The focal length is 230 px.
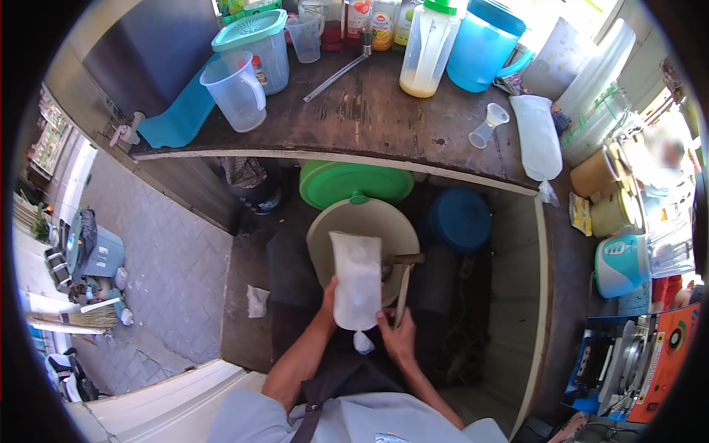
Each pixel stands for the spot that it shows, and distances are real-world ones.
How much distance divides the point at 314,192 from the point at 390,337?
0.464 metres

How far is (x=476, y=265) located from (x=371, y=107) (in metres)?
1.062

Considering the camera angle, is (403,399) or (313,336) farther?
(313,336)

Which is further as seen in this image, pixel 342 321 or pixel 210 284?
pixel 210 284

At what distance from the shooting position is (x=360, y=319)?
443mm

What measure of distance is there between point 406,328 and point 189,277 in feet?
4.689

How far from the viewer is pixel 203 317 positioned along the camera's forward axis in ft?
3.574

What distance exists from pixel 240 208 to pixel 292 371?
3.176 ft

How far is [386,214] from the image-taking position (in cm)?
69.6

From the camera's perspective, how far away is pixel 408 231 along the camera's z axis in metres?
0.691

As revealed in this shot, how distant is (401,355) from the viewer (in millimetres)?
393

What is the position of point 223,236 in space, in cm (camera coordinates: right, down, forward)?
(-88.0, 7.9, 124.9)

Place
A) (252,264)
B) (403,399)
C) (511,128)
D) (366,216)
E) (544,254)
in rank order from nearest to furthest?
(403,399), (544,254), (511,128), (366,216), (252,264)

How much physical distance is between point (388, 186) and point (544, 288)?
1.675 feet

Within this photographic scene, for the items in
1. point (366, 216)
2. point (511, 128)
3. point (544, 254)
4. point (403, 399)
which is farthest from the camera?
point (366, 216)

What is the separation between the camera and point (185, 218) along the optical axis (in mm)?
1229

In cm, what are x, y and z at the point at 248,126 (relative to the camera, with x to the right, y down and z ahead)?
(-21.3, -18.3, 36.0)

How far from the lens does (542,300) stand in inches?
12.98

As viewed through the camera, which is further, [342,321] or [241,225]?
[241,225]

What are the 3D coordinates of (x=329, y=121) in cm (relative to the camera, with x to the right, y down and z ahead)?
(-5.8, -18.2, 37.3)

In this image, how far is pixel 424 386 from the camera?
1.168 feet

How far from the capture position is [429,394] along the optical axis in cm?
34.9

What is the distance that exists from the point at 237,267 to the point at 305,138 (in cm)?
100.6
